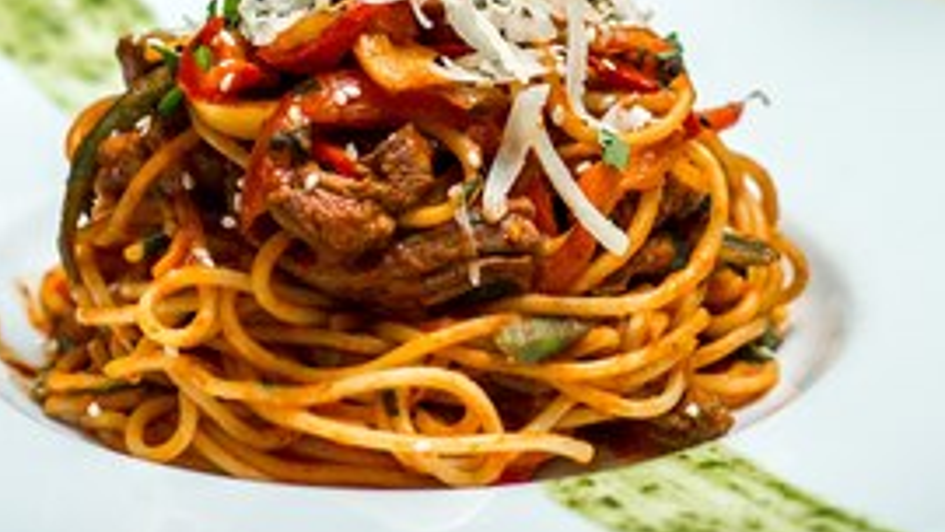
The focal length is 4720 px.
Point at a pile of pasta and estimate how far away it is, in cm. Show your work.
Pixel: (411, 222)
Edge pixels: (61, 243), (775, 201)
Size in pixels = sqrt((775 - 61)^2 + (243 - 201)^2) = 715 px
Actual size ≈ 11.6 cm
Distance = focal length * actual size / size in pixels = 4720 * 11.6 / 715 = 76.6 cm
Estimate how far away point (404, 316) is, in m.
0.759
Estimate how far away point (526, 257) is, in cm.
75.6
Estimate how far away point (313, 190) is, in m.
0.746
